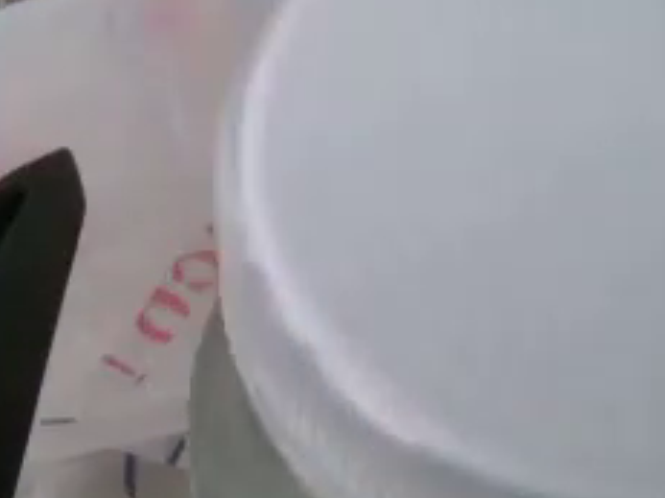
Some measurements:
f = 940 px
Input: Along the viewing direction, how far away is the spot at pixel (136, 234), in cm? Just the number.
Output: 19.2
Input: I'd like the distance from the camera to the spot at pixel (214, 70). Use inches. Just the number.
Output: 7.4
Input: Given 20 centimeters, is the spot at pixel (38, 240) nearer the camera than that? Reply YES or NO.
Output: YES
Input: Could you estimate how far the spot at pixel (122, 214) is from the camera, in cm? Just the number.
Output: 19.0
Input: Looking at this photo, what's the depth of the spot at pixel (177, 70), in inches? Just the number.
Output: 7.4
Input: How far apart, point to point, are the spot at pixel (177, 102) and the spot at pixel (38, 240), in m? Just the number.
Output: 0.082
